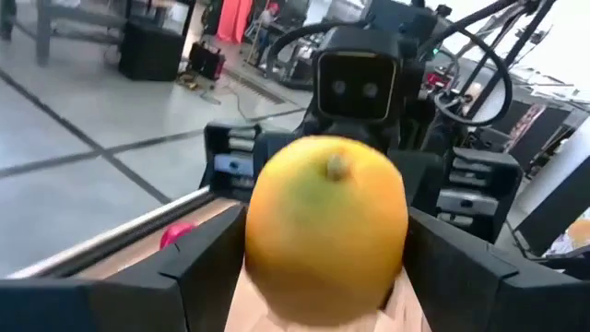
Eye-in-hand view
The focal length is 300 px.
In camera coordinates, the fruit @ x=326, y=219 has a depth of 0.081 m.
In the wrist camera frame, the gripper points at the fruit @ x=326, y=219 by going up.
